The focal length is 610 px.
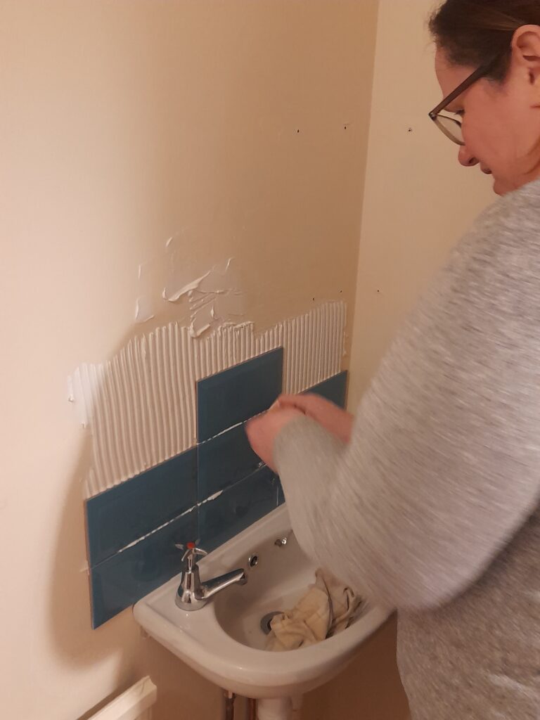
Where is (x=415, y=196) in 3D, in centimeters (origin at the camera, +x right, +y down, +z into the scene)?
(29, -32, 120)

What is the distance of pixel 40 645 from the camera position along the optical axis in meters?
0.88

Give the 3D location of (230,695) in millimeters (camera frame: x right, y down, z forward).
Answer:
(-74, 626, 1137)

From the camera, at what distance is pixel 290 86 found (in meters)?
1.01

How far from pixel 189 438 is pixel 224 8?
652 mm

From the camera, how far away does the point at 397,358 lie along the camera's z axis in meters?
0.50

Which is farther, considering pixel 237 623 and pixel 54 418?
pixel 237 623

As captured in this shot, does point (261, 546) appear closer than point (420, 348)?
No

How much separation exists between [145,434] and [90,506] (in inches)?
5.2

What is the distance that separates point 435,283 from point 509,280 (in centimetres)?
6

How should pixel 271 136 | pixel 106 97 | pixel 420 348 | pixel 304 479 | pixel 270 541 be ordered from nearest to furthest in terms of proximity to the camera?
1. pixel 420 348
2. pixel 304 479
3. pixel 106 97
4. pixel 271 136
5. pixel 270 541

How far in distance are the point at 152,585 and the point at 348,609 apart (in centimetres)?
36

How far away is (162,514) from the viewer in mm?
1002

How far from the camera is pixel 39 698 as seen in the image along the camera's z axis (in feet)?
2.94

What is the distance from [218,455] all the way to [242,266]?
336mm

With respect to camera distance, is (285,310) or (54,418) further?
(285,310)

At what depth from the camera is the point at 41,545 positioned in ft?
2.75

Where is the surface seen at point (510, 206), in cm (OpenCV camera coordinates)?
(19, -12, 47)

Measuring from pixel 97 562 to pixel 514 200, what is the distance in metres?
0.76

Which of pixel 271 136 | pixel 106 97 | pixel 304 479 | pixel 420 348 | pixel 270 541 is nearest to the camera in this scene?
pixel 420 348

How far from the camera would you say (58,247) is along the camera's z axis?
2.48 feet

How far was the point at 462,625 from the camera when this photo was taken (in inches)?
23.7

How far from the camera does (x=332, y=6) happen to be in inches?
41.2
